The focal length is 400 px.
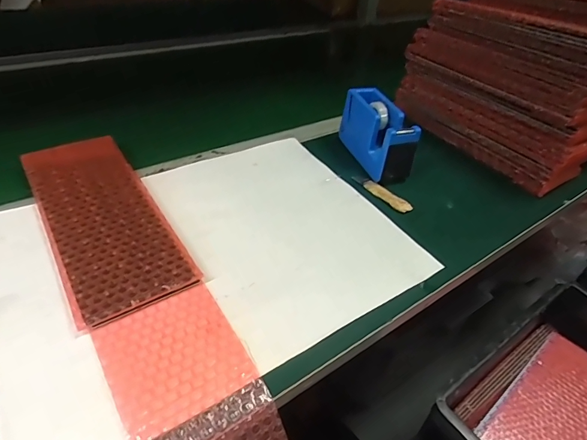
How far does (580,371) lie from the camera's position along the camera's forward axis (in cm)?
65.8

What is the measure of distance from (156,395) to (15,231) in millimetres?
243

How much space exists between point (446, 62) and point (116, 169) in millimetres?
493

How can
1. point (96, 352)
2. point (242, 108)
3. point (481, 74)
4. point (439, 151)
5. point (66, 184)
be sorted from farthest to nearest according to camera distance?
point (242, 108) → point (439, 151) → point (481, 74) → point (66, 184) → point (96, 352)

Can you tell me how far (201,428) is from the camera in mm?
279

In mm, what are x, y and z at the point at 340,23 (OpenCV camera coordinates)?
(143, -590, 1184)

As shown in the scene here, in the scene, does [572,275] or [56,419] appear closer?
[56,419]

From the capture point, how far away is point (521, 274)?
1291 millimetres

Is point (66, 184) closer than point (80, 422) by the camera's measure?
No

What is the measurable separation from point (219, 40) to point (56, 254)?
790mm

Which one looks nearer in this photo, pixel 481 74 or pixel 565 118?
pixel 565 118

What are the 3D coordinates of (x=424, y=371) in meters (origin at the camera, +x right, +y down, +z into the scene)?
(0.271, 0.312, 0.805)

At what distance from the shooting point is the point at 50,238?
401mm

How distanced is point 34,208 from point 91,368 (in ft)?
0.713

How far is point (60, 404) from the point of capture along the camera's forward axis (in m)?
0.291

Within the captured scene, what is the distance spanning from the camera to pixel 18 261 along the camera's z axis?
0.384m

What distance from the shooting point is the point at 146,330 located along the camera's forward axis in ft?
1.105

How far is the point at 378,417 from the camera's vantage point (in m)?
0.862

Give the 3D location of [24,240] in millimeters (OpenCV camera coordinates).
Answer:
(-261, 19, 404)

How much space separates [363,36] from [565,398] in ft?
3.554

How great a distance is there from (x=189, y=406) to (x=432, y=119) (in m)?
0.545

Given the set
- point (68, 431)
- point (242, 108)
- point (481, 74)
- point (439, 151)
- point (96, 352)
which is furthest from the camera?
point (242, 108)

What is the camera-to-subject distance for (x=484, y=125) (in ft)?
1.854
